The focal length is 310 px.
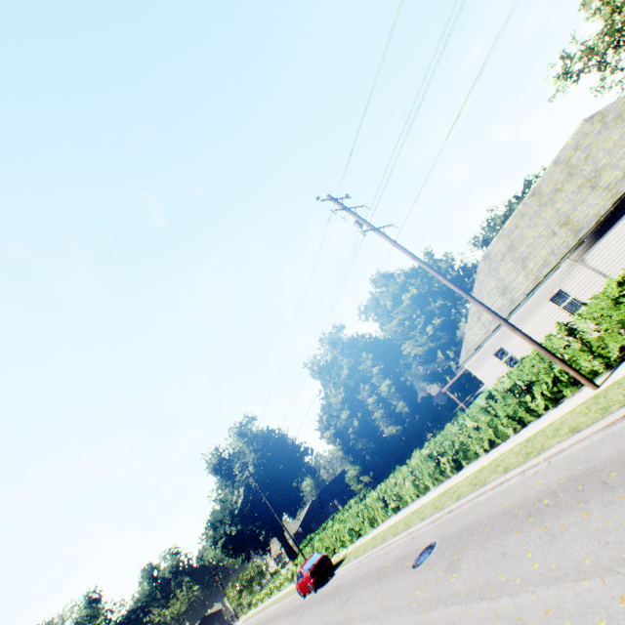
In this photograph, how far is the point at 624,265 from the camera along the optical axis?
50.1 feet

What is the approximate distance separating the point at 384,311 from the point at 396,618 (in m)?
49.3

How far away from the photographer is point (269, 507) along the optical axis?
46375mm

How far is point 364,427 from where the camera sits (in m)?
44.0

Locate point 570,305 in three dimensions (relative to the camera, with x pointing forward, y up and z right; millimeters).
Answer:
(17594, 412, 14542)

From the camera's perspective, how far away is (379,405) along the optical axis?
48.4 metres

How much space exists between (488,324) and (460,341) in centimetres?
2930

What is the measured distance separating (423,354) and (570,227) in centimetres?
3857

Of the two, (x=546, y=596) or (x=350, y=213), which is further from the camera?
(x=350, y=213)

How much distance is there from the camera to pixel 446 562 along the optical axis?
8234mm

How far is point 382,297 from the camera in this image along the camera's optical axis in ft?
181

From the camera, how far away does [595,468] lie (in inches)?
246

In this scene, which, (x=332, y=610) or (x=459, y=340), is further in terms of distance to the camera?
(x=459, y=340)

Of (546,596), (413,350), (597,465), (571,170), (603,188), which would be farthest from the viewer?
(413,350)

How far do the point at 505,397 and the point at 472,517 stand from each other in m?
4.59

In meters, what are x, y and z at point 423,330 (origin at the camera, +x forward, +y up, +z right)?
(51.53, -2.98, 18.28)

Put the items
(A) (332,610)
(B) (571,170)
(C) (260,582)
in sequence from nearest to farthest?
1. (A) (332,610)
2. (B) (571,170)
3. (C) (260,582)

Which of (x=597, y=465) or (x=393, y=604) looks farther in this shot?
(x=393, y=604)

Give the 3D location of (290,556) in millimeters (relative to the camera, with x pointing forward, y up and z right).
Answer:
(50562, -39423, -3555)

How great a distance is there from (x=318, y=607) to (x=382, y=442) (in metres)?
28.0

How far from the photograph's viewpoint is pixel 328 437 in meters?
42.4

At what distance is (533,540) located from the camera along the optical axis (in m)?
5.97

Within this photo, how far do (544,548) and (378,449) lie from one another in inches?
1561
